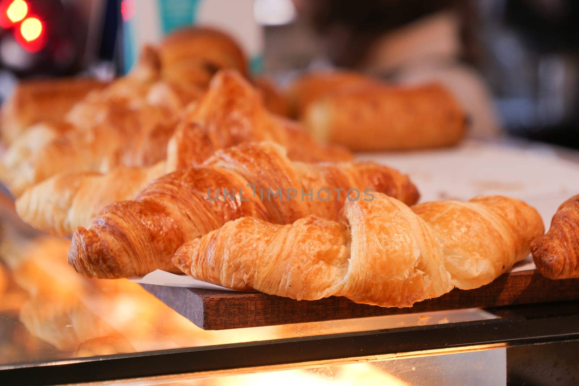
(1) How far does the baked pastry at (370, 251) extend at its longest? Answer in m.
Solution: 0.155 metres
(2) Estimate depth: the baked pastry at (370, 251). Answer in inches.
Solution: 15.7 inches
